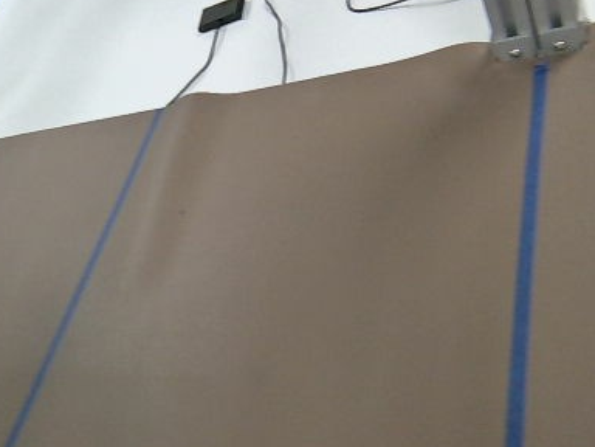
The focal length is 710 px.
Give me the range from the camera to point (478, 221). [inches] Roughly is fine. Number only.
21

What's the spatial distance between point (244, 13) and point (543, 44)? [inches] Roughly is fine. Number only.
22

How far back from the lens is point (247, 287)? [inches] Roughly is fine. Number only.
23

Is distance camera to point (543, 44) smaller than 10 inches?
no

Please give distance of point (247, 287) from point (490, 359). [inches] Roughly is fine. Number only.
8

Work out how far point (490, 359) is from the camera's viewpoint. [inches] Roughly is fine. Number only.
18

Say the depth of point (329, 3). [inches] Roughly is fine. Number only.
38

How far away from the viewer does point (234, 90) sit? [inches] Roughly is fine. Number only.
37

